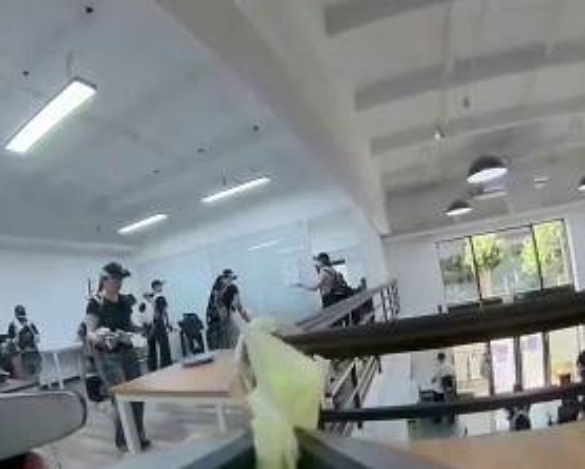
[request] Distance of pixel (283, 144) from the lens? Roughly is fine. Answer in a sentence.
[reply] From the viewpoint of this photo, pixel (283, 144) is 4.8 m away.
[request] From this vantage point, how far off is pixel (474, 440)? Roughly is fine. Answer in a sentence.
[reply] In this image, the depth of pixel (474, 440) is roughly 0.5 m.
[request] camera to pixel (209, 207) distance pls
Roughly is fine. Answer in a sentence.
[reply] From the look of it, pixel (209, 207) is 5.5 m from the camera.
